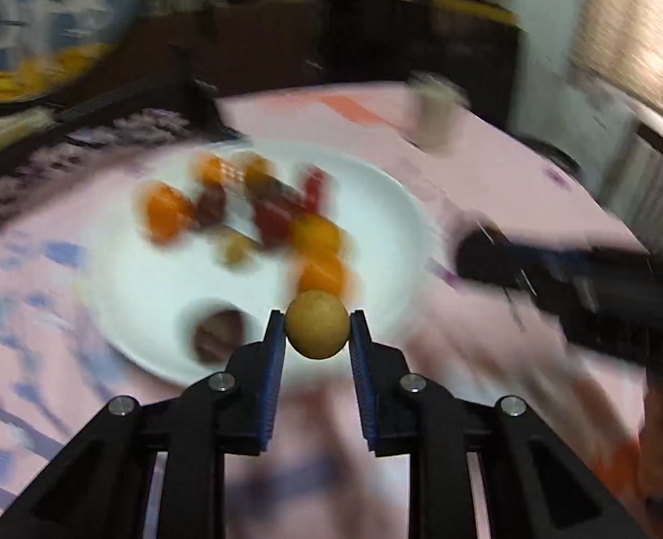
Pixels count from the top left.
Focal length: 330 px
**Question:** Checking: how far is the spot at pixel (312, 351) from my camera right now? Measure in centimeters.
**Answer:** 12 cm

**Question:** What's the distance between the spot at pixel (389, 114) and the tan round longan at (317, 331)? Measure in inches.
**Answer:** 18 in

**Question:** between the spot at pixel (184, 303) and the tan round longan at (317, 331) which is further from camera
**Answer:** The spot at pixel (184, 303)

